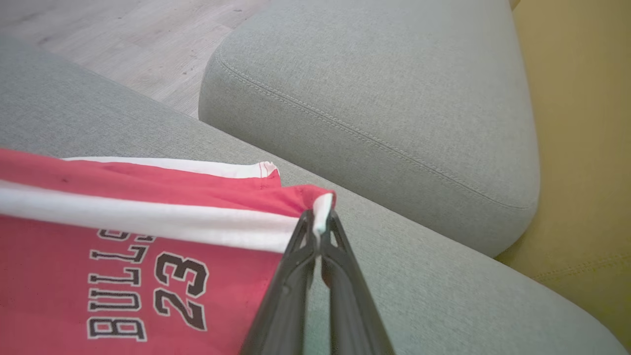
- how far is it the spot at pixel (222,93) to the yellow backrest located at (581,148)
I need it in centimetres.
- The estimated distance from the yellow backrest located at (581,148) to the spot at pixel (222,93) is 55.0 cm.
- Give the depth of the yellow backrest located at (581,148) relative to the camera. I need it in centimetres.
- From the viewpoint of this photo, the yellow backrest located at (581,148) is 35.0 cm away.
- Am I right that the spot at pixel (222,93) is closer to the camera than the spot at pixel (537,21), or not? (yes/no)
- yes
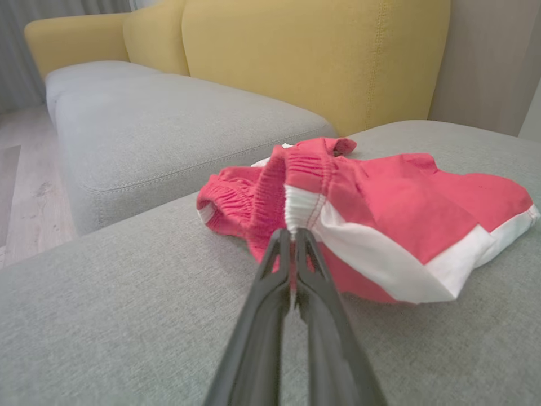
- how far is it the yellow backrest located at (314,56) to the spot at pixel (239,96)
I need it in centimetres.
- The estimated distance from the spot at pixel (239,96) to the yellow backrest located at (314,56) is 24.4 cm.
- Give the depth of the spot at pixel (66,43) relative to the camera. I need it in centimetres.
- From the viewpoint of this photo, the spot at pixel (66,43) is 202.6 cm away.
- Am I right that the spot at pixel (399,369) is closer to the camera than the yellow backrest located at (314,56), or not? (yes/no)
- yes
